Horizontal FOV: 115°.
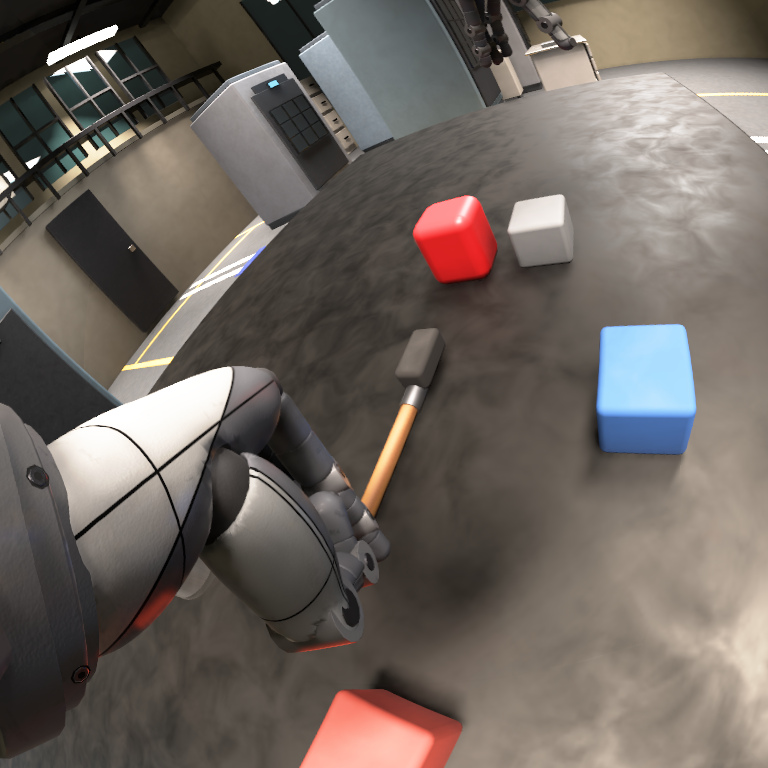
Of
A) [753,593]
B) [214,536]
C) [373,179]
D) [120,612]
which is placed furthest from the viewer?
[373,179]

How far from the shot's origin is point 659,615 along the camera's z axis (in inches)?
5.92

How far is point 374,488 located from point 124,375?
6.17 m

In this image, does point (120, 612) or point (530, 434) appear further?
point (530, 434)

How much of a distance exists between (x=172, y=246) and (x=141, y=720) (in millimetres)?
7390

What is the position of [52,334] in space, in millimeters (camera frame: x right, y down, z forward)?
(-5148, -769, 4339)

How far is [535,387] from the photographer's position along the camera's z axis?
0.30m

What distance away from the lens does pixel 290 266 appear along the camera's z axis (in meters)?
0.83

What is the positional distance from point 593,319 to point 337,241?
607 mm

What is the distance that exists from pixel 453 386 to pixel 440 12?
505.3 centimetres

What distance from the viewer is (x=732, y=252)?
260 millimetres

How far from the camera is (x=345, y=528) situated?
134 mm

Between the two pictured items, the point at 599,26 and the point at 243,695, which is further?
the point at 599,26

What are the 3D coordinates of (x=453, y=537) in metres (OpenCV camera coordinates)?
(0.050, 0.110, 0.256)

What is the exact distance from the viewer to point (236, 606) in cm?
30.2

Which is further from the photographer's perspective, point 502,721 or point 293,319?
point 293,319

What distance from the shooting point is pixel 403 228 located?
0.65 meters

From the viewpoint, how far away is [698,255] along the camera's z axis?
28.4cm

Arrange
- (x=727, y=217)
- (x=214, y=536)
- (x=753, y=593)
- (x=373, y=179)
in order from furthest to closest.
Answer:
(x=373, y=179), (x=727, y=217), (x=753, y=593), (x=214, y=536)

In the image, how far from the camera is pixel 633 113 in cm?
56.7

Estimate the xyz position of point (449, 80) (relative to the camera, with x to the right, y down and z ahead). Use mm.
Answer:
(786, -3640, 3535)

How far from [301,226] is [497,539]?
1.04m

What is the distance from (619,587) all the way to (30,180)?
761.9 centimetres
